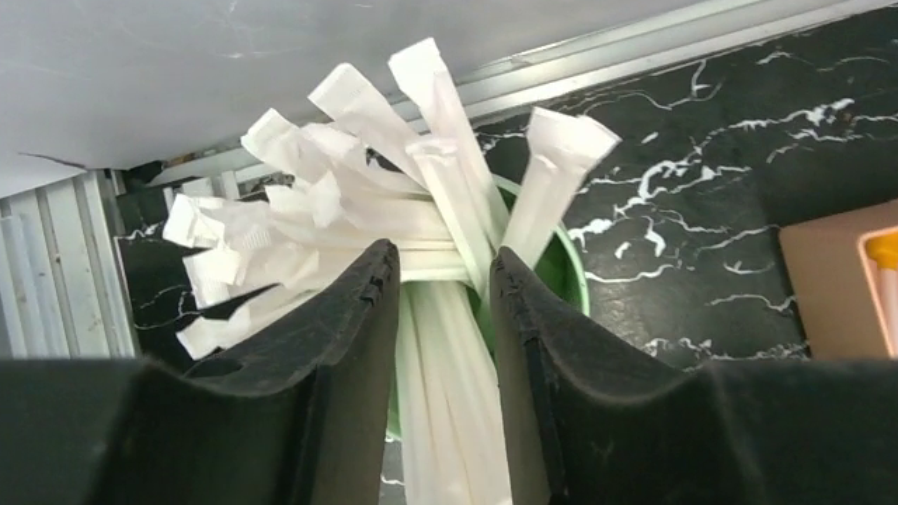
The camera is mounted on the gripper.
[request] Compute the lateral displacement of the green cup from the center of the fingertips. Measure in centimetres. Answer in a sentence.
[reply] Compared with the fingertips, the green cup sits off to the side by 4.2cm right.
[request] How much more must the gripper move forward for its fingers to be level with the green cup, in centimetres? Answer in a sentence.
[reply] Counting only the direction the gripper points, the green cup is ahead of the jaw tips by 3.7cm.
